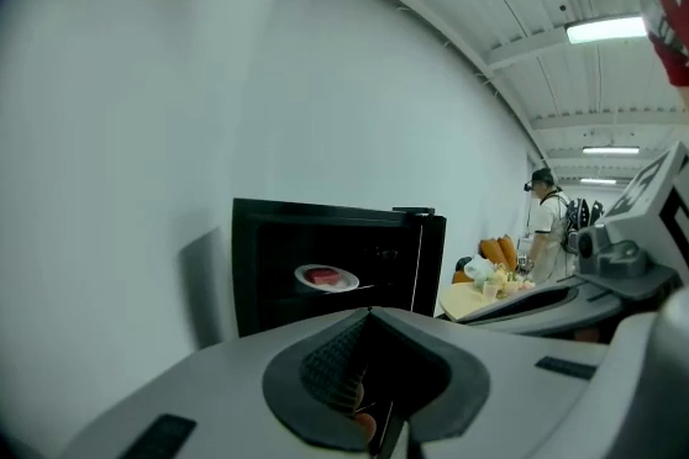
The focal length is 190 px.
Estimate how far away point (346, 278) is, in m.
0.393
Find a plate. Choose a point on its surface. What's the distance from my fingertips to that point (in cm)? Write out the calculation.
Where the fingertips would meet: pixel (378, 305), depth ≈ 11.0 cm
Plate: pixel (347, 281), depth ≈ 38.3 cm
Ahead = object depth - fingertip depth = 38.3 - 11.0 = 27.3 cm
Right of the fingertips ≈ -4.6 cm
Down from the fingertips ≈ 7.9 cm
Straight-line distance = √(ahead² + right² + down²) = √(27.3² + (-4.6)² + 7.9²) = 28.8 cm
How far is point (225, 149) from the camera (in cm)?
62.5
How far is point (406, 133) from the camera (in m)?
1.185
